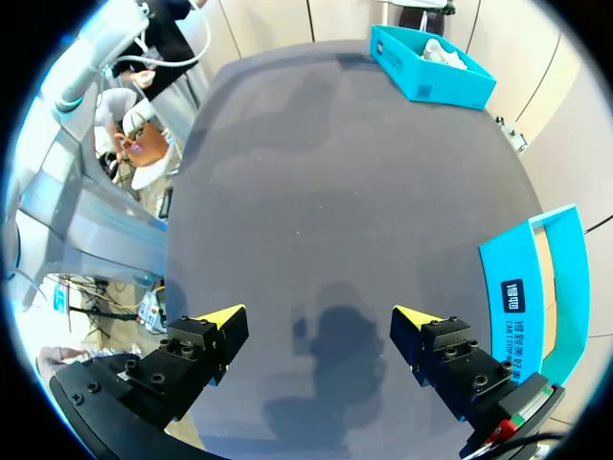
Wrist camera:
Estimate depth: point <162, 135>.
around 0.870 meters
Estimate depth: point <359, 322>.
around 0.288 meters
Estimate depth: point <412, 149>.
around 0.369 meters
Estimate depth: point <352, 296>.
around 0.301 meters
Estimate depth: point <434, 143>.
around 0.370 meters
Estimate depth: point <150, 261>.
around 0.575 meters
